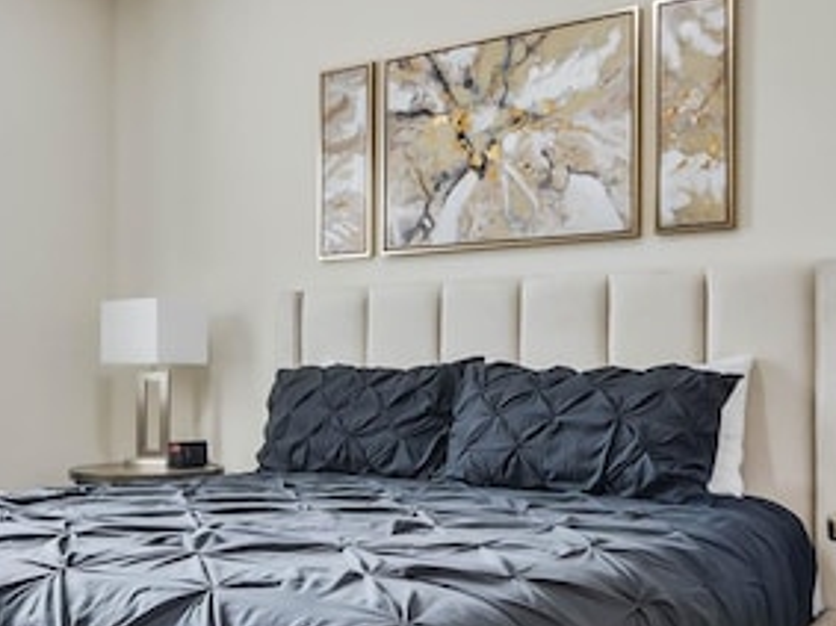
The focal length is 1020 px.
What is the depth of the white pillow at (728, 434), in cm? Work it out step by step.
Edge pixels: (728, 356), (728, 494)
Actual size ≈ 37.7 cm
Size in the image = 494 − 356 = 138 px
Distance from the camera = focal length × actual size / size in the image = 1020 × 37.7 / 138 = 278.7 cm
